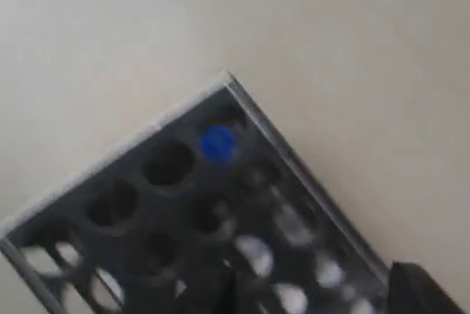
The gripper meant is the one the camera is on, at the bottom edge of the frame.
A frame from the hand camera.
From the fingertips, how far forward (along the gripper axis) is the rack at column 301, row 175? That'd be 117 mm.
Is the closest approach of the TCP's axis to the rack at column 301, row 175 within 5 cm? Yes.
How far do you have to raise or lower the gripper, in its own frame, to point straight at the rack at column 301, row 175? You'd move 20 mm down.
